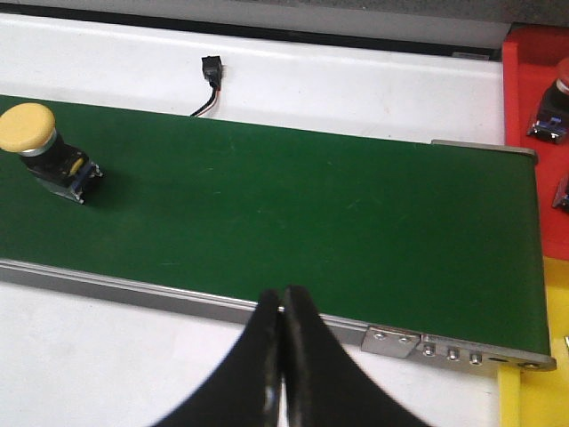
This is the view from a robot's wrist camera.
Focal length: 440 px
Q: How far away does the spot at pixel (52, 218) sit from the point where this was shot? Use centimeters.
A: 33.6 centimeters
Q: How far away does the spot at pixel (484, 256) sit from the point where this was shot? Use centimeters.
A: 29.7 centimeters
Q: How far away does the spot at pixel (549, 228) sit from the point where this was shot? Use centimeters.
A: 37.3 centimeters
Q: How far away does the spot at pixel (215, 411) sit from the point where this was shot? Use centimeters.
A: 6.3 centimeters
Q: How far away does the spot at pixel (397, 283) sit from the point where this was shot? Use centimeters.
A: 29.3 centimeters
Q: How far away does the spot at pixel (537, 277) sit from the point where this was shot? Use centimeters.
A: 28.8 centimeters
